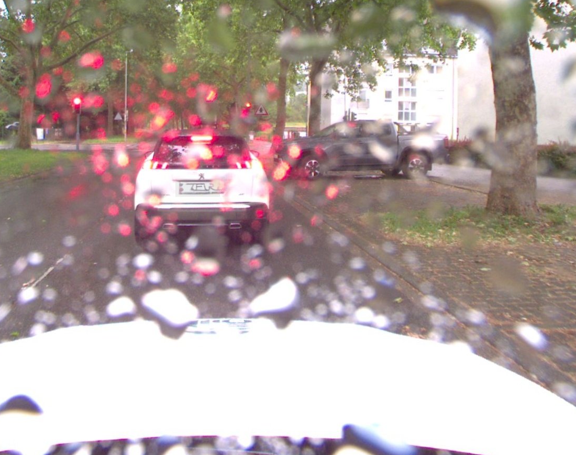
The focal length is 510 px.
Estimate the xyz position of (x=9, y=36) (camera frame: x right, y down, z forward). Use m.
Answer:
(-16.42, -10.81, 26.25)

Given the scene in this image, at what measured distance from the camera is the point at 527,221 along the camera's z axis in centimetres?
793

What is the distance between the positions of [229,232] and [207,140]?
1138 mm

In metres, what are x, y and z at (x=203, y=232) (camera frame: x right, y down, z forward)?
(-1.06, 0.05, 6.22)

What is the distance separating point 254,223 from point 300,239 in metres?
0.60

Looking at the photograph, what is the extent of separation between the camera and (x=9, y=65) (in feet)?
168

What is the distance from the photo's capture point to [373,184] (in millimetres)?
14602

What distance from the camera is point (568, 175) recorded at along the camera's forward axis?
16994 millimetres

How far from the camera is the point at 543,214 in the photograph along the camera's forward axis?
8190 mm

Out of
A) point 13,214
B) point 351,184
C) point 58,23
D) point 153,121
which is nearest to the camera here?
point 153,121

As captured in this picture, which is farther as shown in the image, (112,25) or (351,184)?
(112,25)

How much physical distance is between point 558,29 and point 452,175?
21.5ft

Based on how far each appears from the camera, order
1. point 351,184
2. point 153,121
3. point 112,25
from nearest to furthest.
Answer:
point 153,121 → point 351,184 → point 112,25

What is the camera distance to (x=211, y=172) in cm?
616

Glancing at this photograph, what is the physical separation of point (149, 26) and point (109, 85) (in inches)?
991

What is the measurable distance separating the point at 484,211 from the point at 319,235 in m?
3.27

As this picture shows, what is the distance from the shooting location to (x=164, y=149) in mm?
6115

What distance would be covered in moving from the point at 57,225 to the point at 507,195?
679 cm

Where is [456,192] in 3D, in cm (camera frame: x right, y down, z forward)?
(382, -89, 1283)

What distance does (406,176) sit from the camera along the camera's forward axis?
55.1 ft

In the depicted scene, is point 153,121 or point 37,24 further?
point 37,24

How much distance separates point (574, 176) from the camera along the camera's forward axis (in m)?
16.8

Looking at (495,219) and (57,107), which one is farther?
(57,107)
